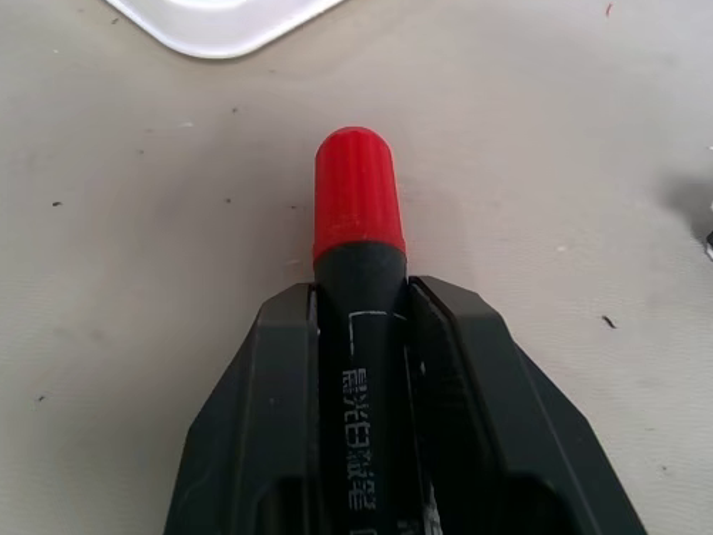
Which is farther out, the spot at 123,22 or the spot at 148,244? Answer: The spot at 123,22.
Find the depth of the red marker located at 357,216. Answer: Approximately 98mm.
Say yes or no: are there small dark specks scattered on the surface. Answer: Yes, there are
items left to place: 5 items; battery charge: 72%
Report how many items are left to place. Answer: There are 5 items left to place.
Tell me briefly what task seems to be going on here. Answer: Gripping or moving a marker
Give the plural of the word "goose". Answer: Geese
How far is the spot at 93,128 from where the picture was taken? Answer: Approximately 132mm.
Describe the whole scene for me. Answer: Two black gripper jaws hold a dark marker with a red end and pale lettering along its body. Below is a pale, slightly dirty surface dotted with small bits of debris. The rounded corner of a white object shows at the top, and part of a dark object is at the right edge.
